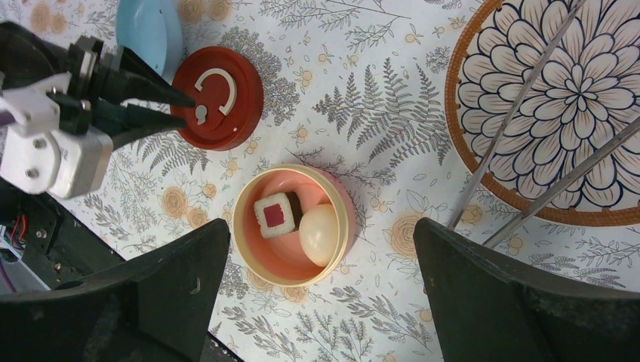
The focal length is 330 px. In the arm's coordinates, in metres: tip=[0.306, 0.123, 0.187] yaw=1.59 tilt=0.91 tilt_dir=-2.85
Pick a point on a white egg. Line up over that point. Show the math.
White egg: pixel (318, 222)
Going straight down, the gripper lands at: (386, 200)
Error right in the picture ≈ -0.053 m
Error up in the picture ≈ -0.019 m
Picture right, in the arm's axes = (cos(yaw), sin(yaw)) = (cos(1.59), sin(1.59)) = (-0.019, 1.000)
Picture up, in the arm's axes = (-sin(yaw), cos(yaw)) = (-1.000, -0.019)
Move = error right × picture right + error up × picture up = -0.053 × (-0.019, 1.000) + (-0.019) × (-1.000, -0.019) = (0.020, -0.053) m
New position = tip + move = (0.306, 0.123) + (0.020, -0.053) = (0.326, 0.070) m
Length of the move = √(0.020² + (-0.053)²) = 0.057 m
Already lined up (within 0.02 m)? 0.057 ≥ 0.02, so no
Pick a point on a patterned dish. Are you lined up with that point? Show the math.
Patterned dish: pixel (580, 103)
Going straight down, the gripper lands at: (386, 200)
Error right in the picture ≈ 0.158 m
Error up in the picture ≈ 0.079 m
Picture right, in the arm's axes = (cos(yaw), sin(yaw)) = (cos(1.59), sin(1.59)) = (-0.019, 1.000)
Picture up, in the arm's axes = (-sin(yaw), cos(yaw)) = (-1.000, -0.019)
Move = error right × picture right + error up × picture up = 0.158 × (-0.019, 1.000) + 0.079 × (-1.000, -0.019) = (-0.082, 0.156) m
New position = tip + move = (0.306, 0.123) + (-0.082, 0.156) = (0.224, 0.279) m
Length of the move = √((-0.082)² + 0.156²) = 0.176 m
Lined up (within 0.02 m)? 0.176 ≥ 0.02, so no
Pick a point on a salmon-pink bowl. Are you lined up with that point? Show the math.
Salmon-pink bowl: pixel (274, 256)
Going straight down, the gripper lands at: (386, 200)
Error right in the picture ≈ -0.109 m
Error up in the picture ≈ -0.058 m
Picture right, in the arm's axes = (cos(yaw), sin(yaw)) = (cos(1.59), sin(1.59)) = (-0.019, 1.000)
Picture up, in the arm's axes = (-sin(yaw), cos(yaw)) = (-1.000, -0.019)
Move = error right × picture right + error up × picture up = -0.109 × (-0.019, 1.000) + (-0.058) × (-1.000, -0.019) = (0.060, -0.108) m
New position = tip + move = (0.306, 0.123) + (0.060, -0.108) = (0.366, 0.015) m
Length of the move = √(0.060² + (-0.108)²) = 0.124 m
Lined up (within 0.02 m)? 0.124 ≥ 0.02, so no
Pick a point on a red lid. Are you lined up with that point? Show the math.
Red lid: pixel (214, 69)
Going straight down, the gripper lands at: (386, 200)
Error right in the picture ≈ -0.183 m
Error up in the picture ≈ 0.144 m
Picture right, in the arm's axes = (cos(yaw), sin(yaw)) = (cos(1.59), sin(1.59)) = (-0.019, 1.000)
Picture up, in the arm's axes = (-sin(yaw), cos(yaw)) = (-1.000, -0.019)
Move = error right × picture right + error up × picture up = -0.183 × (-0.019, 1.000) + 0.144 × (-1.000, -0.019) = (-0.141, -0.186) m
New position = tip + move = (0.306, 0.123) + (-0.141, -0.186) = (0.165, -0.063) m
Length of the move = √((-0.141)² + (-0.186)²) = 0.233 m
Lined up (within 0.02 m)? 0.233 ≥ 0.02, so no
